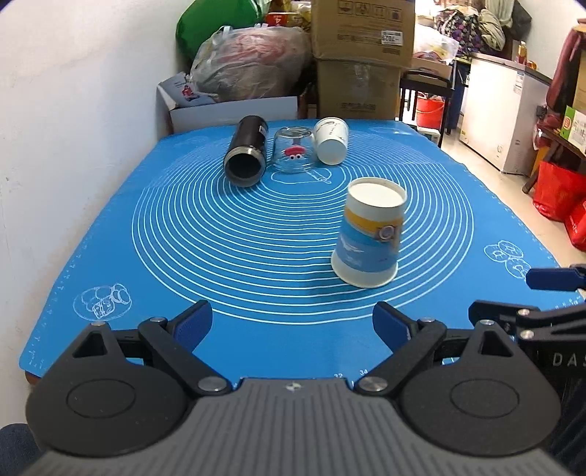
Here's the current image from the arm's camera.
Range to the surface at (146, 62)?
The estimated depth of the surface at (146, 62) from the camera is 50.9 centimeters.
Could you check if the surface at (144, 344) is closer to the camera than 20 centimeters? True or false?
True
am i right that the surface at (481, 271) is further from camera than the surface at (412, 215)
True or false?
False
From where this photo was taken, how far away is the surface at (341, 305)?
The range from the camera to the surface at (341, 305) is 23.2 centimeters.
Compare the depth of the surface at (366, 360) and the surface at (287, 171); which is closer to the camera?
Of the surface at (366, 360) and the surface at (287, 171), the camera is closer to the surface at (366, 360).
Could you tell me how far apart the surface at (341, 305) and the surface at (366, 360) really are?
Measured point to point, the surface at (341, 305) and the surface at (366, 360) are 5.7 centimeters apart.
